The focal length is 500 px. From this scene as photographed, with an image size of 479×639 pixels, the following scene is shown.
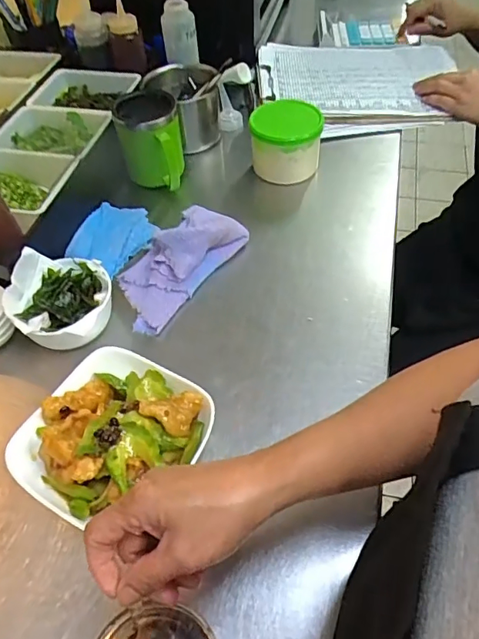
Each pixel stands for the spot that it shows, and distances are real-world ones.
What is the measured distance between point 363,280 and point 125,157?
357 millimetres

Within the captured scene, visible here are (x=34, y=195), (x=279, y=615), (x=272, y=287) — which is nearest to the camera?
(x=279, y=615)

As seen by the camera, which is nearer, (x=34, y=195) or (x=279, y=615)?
(x=279, y=615)

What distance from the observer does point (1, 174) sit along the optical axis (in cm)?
65.9

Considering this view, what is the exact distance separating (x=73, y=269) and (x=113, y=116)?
0.231 meters

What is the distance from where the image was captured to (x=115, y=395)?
471mm

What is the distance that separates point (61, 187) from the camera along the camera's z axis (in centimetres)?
65.3

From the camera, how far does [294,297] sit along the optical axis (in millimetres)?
585

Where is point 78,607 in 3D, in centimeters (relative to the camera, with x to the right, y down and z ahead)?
(-12.4, 22.2, 38.8)

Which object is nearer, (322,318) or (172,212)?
(322,318)

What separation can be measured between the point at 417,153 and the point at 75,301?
186.8cm

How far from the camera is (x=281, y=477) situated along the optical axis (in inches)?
12.42

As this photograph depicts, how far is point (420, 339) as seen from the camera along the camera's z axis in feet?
3.070

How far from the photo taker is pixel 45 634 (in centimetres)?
37.9

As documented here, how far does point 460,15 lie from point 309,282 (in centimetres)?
69.4

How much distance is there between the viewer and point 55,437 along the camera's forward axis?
413 mm

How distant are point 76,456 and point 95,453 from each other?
16mm

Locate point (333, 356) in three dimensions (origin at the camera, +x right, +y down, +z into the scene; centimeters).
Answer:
(9.8, 3.8, 52.7)

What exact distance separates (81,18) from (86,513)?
71.8 cm

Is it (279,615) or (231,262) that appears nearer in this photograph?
(279,615)

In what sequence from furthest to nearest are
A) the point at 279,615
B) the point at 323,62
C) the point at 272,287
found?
1. the point at 323,62
2. the point at 272,287
3. the point at 279,615

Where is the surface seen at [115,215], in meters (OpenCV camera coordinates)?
(-0.165, -0.139, 0.673)

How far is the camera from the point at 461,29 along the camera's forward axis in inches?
37.42
